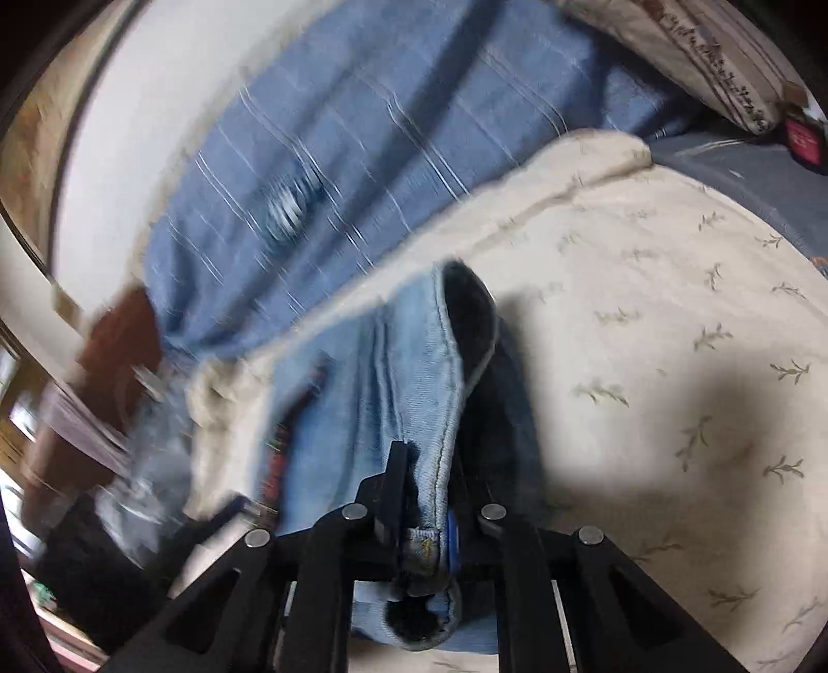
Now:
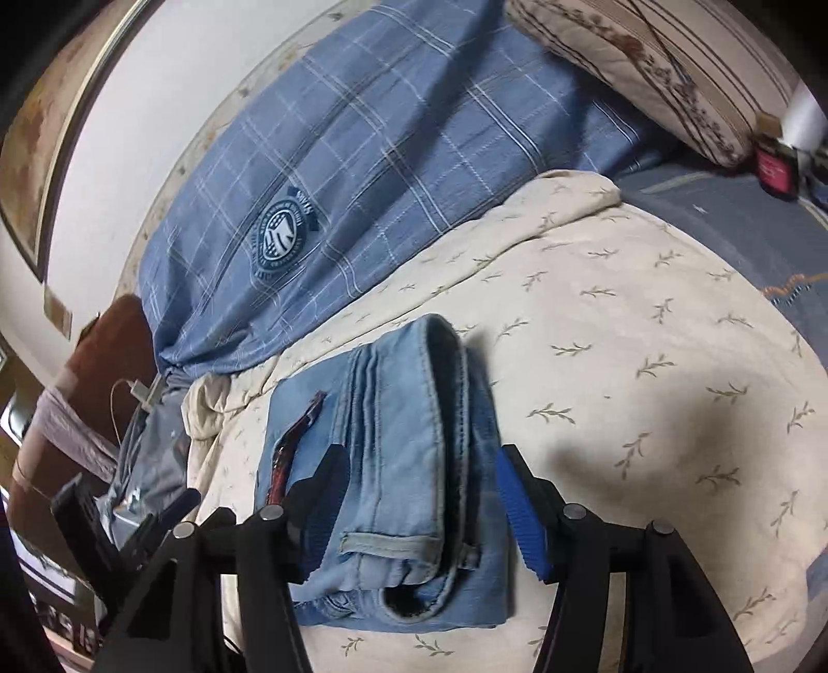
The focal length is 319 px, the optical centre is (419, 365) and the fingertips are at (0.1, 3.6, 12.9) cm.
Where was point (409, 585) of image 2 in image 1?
[416, 598]
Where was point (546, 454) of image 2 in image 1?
[595, 440]
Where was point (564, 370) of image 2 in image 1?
[610, 341]
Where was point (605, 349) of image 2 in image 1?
[655, 318]
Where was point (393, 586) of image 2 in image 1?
[396, 599]
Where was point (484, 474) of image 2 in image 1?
[519, 465]
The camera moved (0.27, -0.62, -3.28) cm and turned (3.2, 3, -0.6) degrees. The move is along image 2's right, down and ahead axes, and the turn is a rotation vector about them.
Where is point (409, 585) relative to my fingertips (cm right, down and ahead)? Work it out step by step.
Same point in image 1: (416, 598)
Lens distortion: too large to triangulate
Estimated depth ≈ 13.0 cm
Right of the camera ≈ -0.5 cm
Down from the camera ≈ 10.9 cm
Offset = (right, down, depth) − fingertips = (-0.5, 10.9, 13.0) − (0.1, 3.6, 12.9) = (-0.6, 7.3, 0.1) cm
Is that point where the fingertips would close? no
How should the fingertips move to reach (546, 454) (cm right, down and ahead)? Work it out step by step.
Same point in image 1: (595, 440)
Lens distortion: too large to triangulate
Estimated depth ≈ 15.9 cm
Right of the camera ≈ 6.9 cm
Down from the camera ≈ 4.8 cm
Offset = (right, down, depth) − fingertips = (6.9, 4.8, 15.9) − (0.1, 3.6, 12.9) = (6.8, 1.2, 3.0) cm
Is that point where the fingertips would close? no
